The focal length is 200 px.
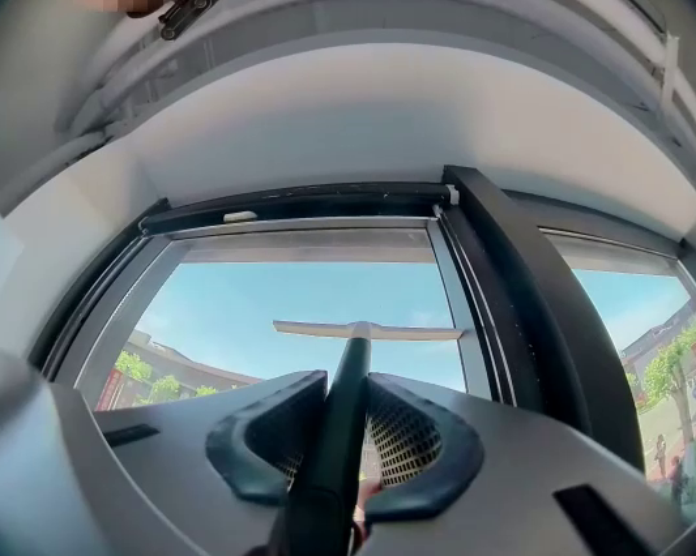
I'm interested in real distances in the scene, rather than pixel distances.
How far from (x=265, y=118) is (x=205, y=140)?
18.8cm

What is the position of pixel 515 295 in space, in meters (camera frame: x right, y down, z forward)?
(0.187, 0.020, 0.182)

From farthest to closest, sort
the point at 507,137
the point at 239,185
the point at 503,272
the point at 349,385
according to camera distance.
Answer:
the point at 239,185
the point at 507,137
the point at 503,272
the point at 349,385

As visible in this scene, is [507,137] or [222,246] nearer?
[507,137]

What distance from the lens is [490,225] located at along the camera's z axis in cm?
24.3

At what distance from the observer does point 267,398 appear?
0.224 ft

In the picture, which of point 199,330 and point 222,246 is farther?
point 222,246

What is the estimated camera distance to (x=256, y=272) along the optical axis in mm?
430

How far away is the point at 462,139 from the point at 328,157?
12.17 inches

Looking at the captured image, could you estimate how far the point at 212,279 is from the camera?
0.437 m

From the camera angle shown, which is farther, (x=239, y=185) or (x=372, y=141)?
(x=239, y=185)

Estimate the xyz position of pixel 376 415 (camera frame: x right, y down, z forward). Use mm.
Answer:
(15, 73, 92)

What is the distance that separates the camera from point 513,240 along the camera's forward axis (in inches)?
8.02

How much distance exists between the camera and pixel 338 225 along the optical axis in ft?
1.467

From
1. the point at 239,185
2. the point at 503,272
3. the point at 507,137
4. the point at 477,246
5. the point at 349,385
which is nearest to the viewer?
the point at 349,385

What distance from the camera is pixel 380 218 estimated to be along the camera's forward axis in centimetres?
34.9

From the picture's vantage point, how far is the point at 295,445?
0.234 feet

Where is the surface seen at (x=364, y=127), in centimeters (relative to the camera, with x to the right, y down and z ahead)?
(3.6, -32.2, 36.0)

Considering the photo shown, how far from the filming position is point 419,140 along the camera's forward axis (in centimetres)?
36.5

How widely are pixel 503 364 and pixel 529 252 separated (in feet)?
0.455

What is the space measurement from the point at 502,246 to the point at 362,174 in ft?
1.151

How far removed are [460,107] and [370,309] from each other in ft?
1.472

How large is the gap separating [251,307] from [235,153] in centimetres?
39.2
